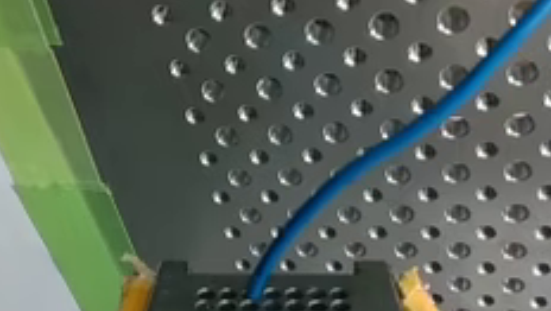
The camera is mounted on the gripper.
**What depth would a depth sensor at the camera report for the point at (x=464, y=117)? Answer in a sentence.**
The distance from the camera to the point at (x=464, y=117) comes out to 0.240 metres.

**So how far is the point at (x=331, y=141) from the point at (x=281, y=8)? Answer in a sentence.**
Taking depth into account, the point at (x=331, y=141) and the point at (x=281, y=8) are 0.054 metres apart.

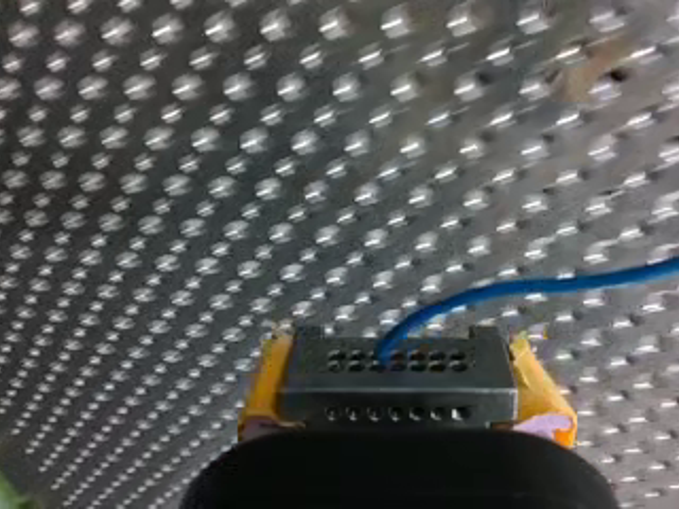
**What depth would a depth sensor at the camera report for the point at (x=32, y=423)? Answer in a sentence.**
The distance from the camera to the point at (x=32, y=423) comes out to 0.418 metres.

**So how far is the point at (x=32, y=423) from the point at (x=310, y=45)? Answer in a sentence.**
Taking depth into account, the point at (x=32, y=423) and the point at (x=310, y=45) are 0.330 metres apart.

